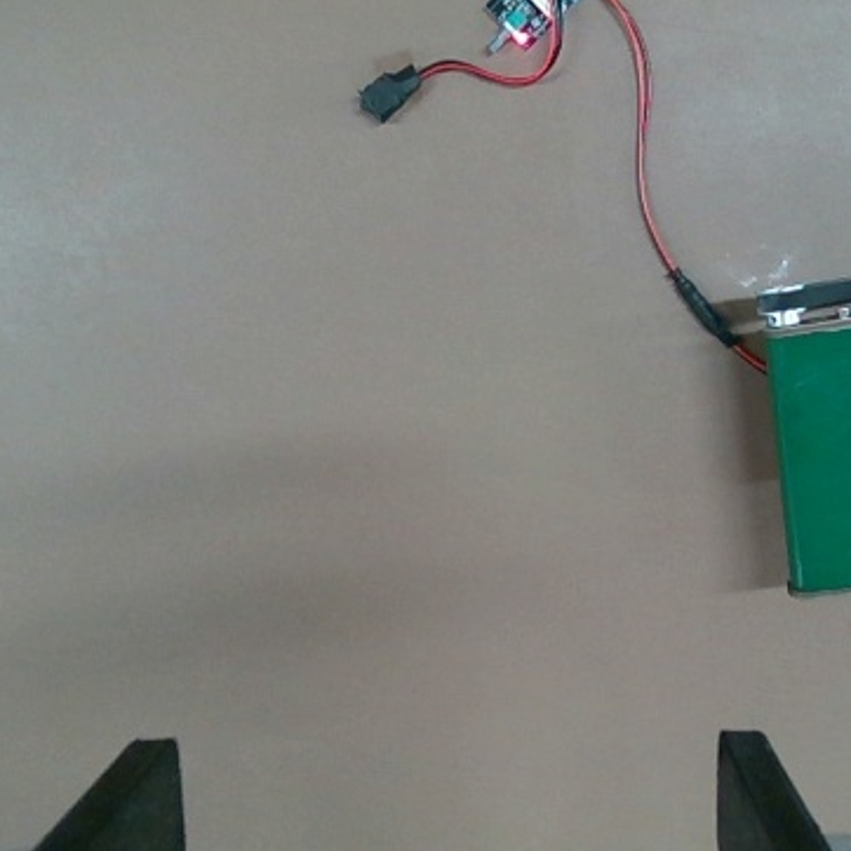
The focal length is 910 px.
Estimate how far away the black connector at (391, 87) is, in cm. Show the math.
Physical size ≈ 3.6 cm
Endpoints: (368, 111), (412, 68)
Apparent size = √((412 - 368)² + (111 - 68)²) = 62 px
Distance from the camera = focal length · physical size / apparent size = 910 · 3.6 / 62 = 52.8 cm
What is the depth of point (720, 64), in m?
0.540
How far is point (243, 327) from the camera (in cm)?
57.6
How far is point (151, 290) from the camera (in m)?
0.574
